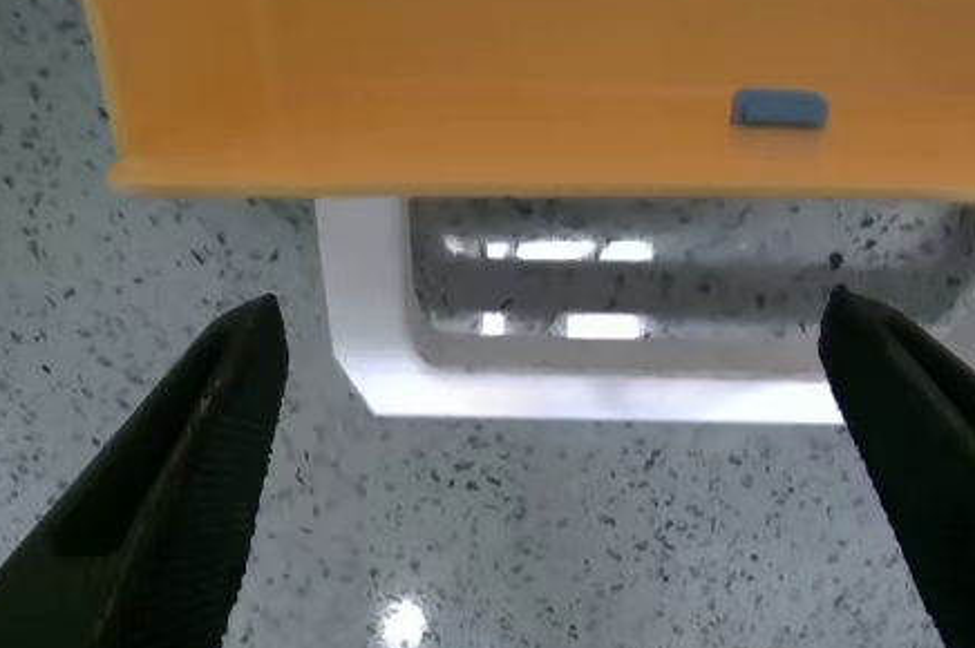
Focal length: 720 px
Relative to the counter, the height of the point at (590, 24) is 0 centimetres.
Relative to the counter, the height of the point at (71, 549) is 10 centimetres.
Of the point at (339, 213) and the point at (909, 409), the point at (339, 213) is lower.
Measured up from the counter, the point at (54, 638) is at 11 centimetres.
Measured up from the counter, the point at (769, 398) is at 3 centimetres.
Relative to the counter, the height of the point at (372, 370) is 3 centimetres.
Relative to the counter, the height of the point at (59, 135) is 0 centimetres.
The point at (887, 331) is 6 centimetres above the counter.
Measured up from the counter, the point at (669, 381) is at 3 centimetres.
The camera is 16 centimetres above the counter.
